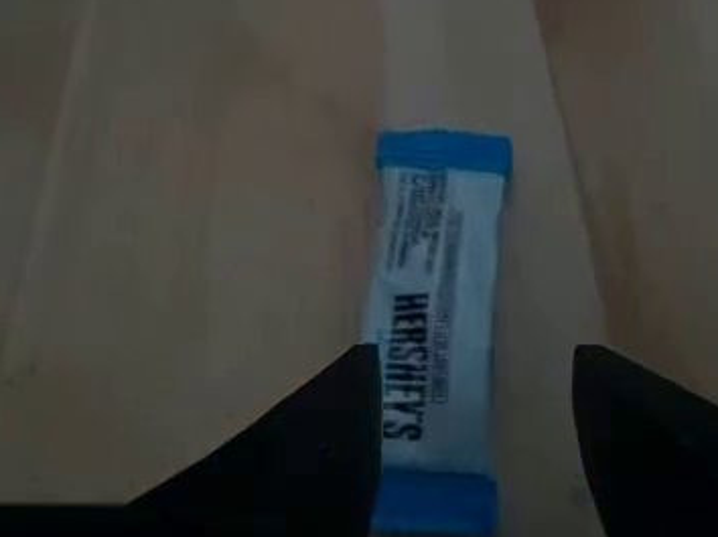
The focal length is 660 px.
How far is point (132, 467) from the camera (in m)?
0.136
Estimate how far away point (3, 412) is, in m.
0.142
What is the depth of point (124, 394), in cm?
14.3
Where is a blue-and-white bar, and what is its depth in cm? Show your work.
Pixel: (431, 325)
Endpoints: (425, 535), (443, 130)
Size in the image = sqrt((443 - 425)^2 + (535 - 130)^2) = 405 px
Real size ≈ 9.2 cm
Depth = focal length * real size / size in the image = 660 * 9.2 / 405 = 15.0 cm
